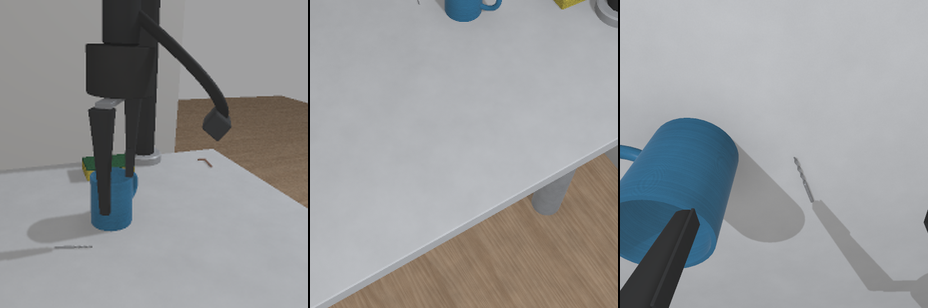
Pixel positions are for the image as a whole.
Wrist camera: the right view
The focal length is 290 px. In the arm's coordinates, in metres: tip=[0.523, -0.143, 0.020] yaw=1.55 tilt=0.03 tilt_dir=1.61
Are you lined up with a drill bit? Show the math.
Drill bit: at (803, 180)
Spot straight below the gripper: (807, 111)
Error right in the picture ≈ -0.004 m
Error up in the picture ≈ -0.067 m
Picture right, in the arm's axes = (cos(yaw), sin(yaw)) = (cos(1.55), sin(1.55)) = (0.021, 1.000)
Picture up, in the arm's axes = (-sin(yaw), cos(yaw)) = (-1.000, 0.021)
Move = error right × picture right + error up × picture up = -0.004 × (0.021, 1.000) + (-0.067) × (-1.000, 0.021) = (0.067, -0.005) m
New position = tip + move = (0.523, -0.143) + (0.067, -0.005) = (0.590, -0.148) m
Distance to move = √(0.067² + (-0.005)²) = 0.067 m
Lined up (within 0.02 m)? 0.067 ≥ 0.02, so no
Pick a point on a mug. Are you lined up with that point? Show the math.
Mug: at (672, 176)
Spot straight below the gripper: (807, 111)
Error right in the picture ≈ -0.079 m
Error up in the picture ≈ -0.006 m
Picture right, in the arm's axes = (cos(yaw), sin(yaw)) = (cos(1.55), sin(1.55)) = (0.021, 1.000)
Picture up, in the arm's axes = (-sin(yaw), cos(yaw)) = (-1.000, 0.021)
Move = error right × picture right + error up × picture up = -0.079 × (0.021, 1.000) + (-0.006) × (-1.000, 0.021) = (0.004, -0.079) m
New position = tip + move = (0.523, -0.143) + (0.004, -0.079) = (0.527, -0.222) m
Distance to move = √(0.004² + (-0.079)²) = 0.079 m
Lined up (within 0.02 m)? 0.079 ≥ 0.02, so no
